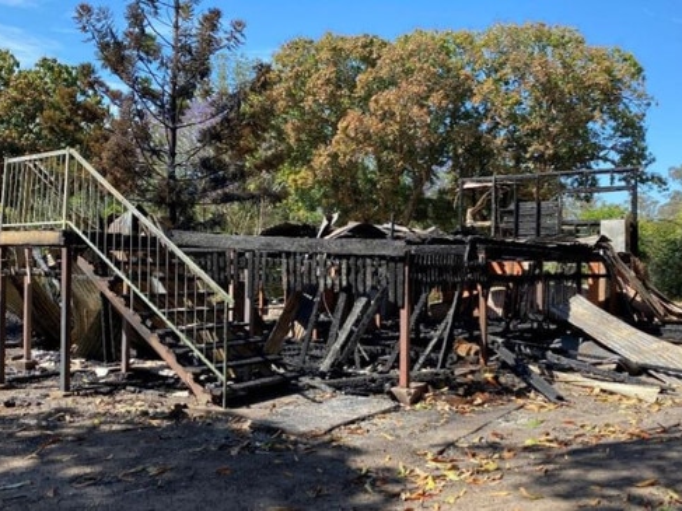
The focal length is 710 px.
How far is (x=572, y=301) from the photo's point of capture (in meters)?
11.2

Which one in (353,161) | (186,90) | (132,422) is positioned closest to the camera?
(132,422)

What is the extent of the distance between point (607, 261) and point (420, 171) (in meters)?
12.3

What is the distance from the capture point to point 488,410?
24.6ft

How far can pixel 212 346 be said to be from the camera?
842 cm

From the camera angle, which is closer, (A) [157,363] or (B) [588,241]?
(A) [157,363]

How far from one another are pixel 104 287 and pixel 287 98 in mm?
19269

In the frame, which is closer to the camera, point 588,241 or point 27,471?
point 27,471

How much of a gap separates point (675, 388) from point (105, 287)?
6.80 meters

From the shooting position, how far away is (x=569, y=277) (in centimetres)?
1253

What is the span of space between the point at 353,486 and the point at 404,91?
20.4 meters

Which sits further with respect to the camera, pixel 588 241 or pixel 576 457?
pixel 588 241

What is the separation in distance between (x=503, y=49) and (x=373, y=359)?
18.8m

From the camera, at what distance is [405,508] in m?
4.52

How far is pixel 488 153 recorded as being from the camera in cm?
2579

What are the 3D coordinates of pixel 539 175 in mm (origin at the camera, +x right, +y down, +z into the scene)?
(4747, -1906, 16908)

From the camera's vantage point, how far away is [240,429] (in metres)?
6.53

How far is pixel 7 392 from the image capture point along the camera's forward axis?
27.3ft

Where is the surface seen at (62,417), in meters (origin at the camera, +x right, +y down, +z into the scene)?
(-2.75, 1.60, 6.94)

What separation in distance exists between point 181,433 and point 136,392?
85.2 inches

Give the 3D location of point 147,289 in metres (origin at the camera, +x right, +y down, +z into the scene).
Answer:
(-2.22, 0.39, 8.09)

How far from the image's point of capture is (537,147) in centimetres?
2407

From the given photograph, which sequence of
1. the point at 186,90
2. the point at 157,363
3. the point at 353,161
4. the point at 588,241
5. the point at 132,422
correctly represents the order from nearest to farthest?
the point at 132,422
the point at 157,363
the point at 588,241
the point at 186,90
the point at 353,161
